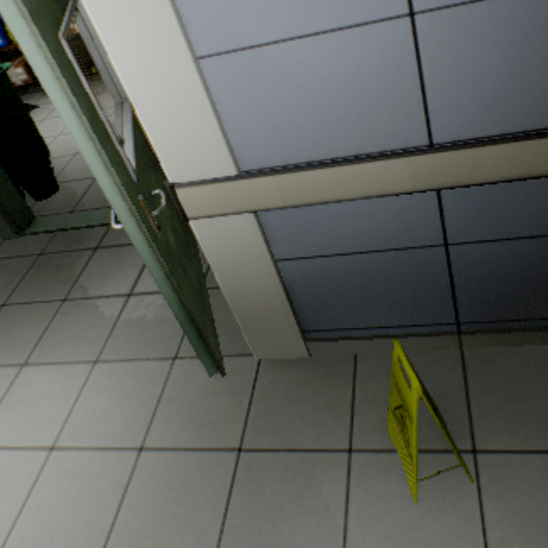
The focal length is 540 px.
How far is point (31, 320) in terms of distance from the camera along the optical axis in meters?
3.70

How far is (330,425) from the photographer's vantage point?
100 inches

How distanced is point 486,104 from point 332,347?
4.77ft

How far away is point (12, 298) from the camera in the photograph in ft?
12.9

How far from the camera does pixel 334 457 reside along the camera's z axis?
2.44 meters

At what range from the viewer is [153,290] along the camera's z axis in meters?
3.56

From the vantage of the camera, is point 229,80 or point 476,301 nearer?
point 229,80

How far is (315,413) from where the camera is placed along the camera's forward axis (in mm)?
2613

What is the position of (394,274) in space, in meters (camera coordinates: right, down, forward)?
(0.53, -0.01, 2.36)

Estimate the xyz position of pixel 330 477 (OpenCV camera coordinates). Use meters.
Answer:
(0.24, 0.80, 2.39)

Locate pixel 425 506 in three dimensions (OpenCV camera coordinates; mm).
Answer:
(575, 845, 2208)

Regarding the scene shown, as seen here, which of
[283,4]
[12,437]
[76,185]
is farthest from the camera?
[76,185]

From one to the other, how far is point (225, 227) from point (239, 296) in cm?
43

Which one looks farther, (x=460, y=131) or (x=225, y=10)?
(x=460, y=131)

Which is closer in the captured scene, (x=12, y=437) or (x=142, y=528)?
(x=142, y=528)

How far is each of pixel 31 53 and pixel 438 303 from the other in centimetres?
190

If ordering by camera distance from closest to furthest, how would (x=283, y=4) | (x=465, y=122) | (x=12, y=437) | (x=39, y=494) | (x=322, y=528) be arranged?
(x=283, y=4), (x=465, y=122), (x=322, y=528), (x=39, y=494), (x=12, y=437)

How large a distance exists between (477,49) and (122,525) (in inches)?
92.4

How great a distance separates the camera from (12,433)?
307cm

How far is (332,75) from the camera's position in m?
1.73

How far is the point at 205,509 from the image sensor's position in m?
2.47

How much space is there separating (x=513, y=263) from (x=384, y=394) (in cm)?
83

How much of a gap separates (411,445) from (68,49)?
1918 mm
